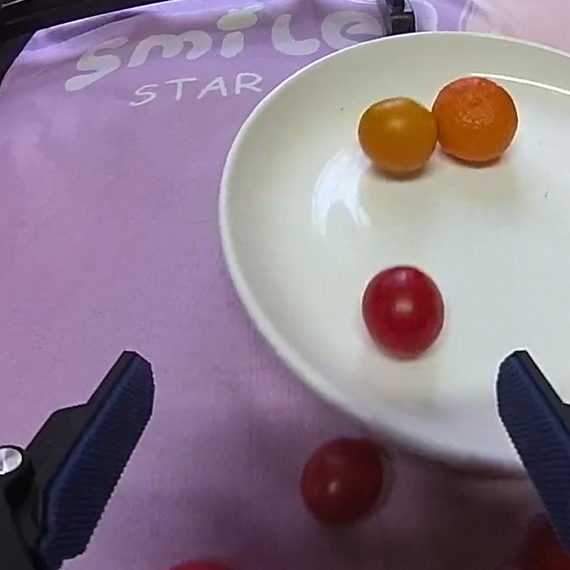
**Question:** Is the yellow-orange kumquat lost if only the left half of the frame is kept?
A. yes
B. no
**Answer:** A. yes

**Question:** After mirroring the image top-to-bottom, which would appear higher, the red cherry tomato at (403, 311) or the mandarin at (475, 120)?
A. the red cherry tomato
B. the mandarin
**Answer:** A. the red cherry tomato

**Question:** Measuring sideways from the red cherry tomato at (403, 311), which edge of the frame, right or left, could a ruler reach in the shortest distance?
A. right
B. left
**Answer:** A. right

